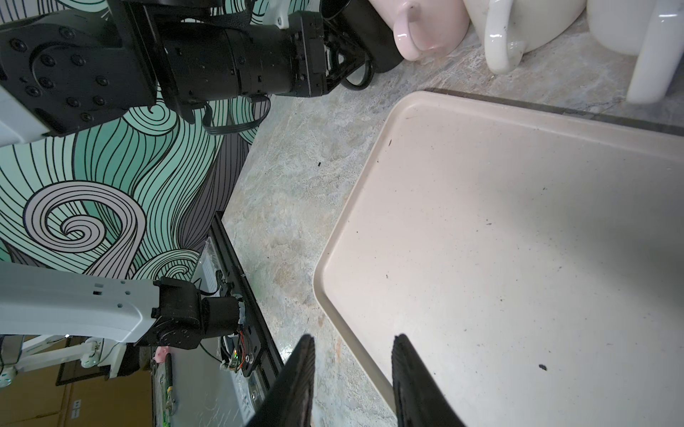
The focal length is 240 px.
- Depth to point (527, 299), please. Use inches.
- 7.0 in
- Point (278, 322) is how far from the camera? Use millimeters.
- 379 mm
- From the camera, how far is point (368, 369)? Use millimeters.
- 247 mm
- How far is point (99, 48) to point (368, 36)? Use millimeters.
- 234 mm
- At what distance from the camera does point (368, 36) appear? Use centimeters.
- 27.4 cm
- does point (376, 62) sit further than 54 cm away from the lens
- no
